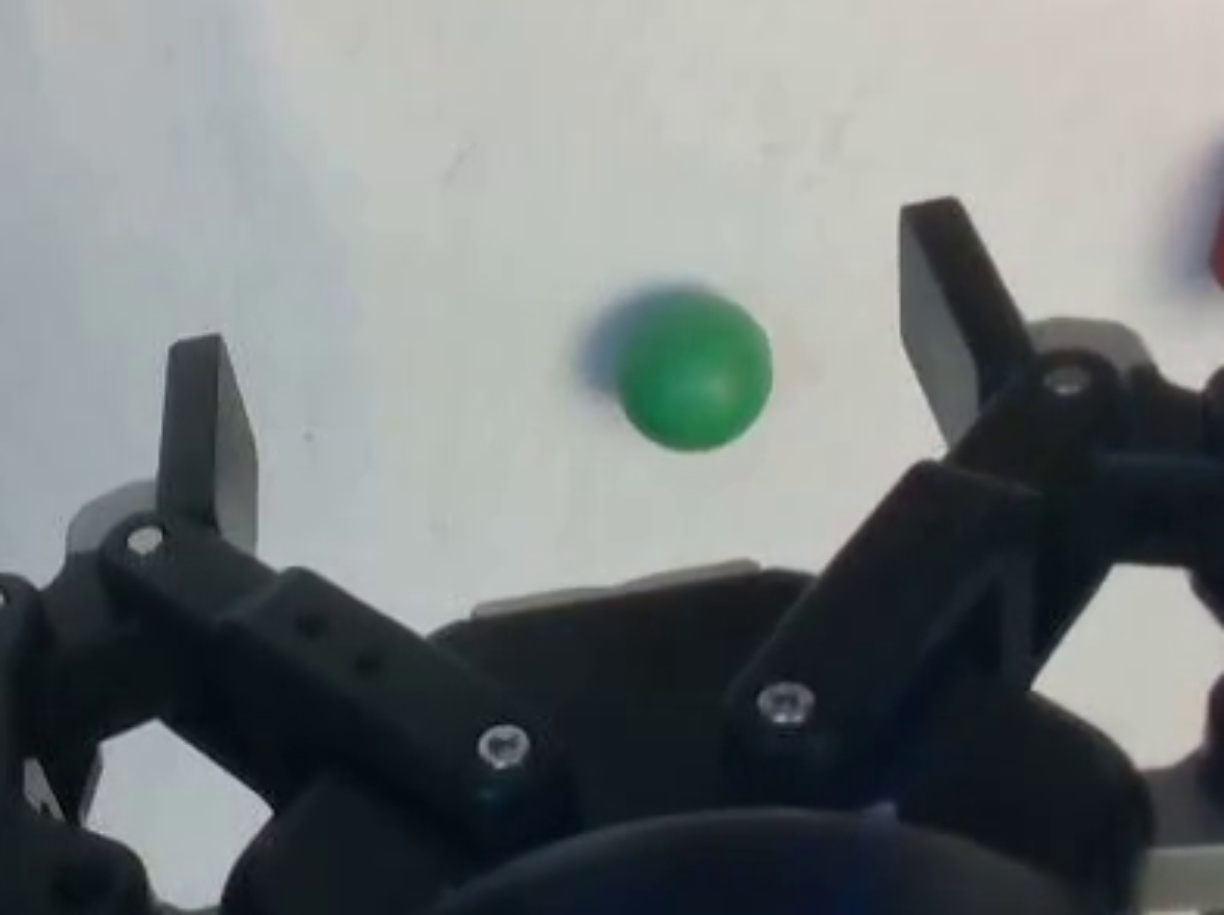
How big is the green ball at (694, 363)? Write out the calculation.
True span ≈ 4.2 cm
Endpoints: (694, 294), (694, 449)
Apparent span = 449 − 294 = 155 px
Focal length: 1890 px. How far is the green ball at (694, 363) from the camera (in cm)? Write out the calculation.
Depth = focal length × true span / apparent span = 1890 × 4.2 / 155 = 51.2 cm
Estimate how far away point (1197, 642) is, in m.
0.632
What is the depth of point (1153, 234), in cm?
52.1
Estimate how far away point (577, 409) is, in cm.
55.5
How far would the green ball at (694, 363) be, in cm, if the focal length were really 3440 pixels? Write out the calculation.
Depth = focal length × true span / apparent span = 3440 × 4.2 / 155 = 93.2 cm
